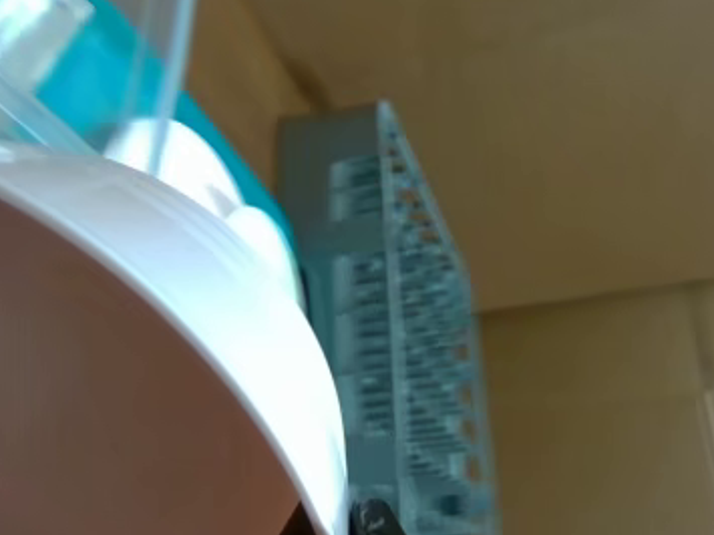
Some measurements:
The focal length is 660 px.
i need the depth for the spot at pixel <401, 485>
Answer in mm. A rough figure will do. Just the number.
477

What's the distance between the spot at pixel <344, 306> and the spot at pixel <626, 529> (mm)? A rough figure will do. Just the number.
777

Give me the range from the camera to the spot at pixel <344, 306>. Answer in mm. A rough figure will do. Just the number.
546

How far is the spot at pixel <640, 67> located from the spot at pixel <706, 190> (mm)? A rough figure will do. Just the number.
288

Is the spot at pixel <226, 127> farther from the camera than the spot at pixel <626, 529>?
no

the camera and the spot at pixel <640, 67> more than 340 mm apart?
yes

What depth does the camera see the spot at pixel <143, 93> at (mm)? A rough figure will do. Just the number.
401

